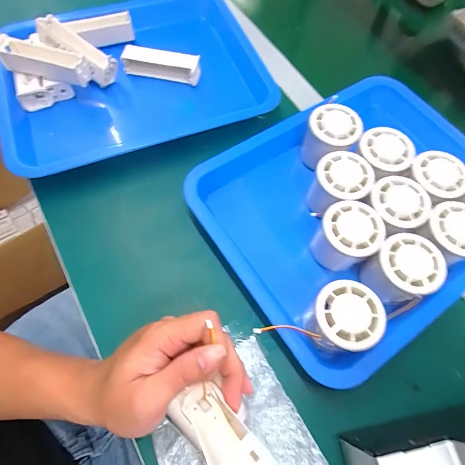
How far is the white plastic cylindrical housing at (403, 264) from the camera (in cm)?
30.7
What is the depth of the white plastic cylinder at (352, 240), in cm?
32.6
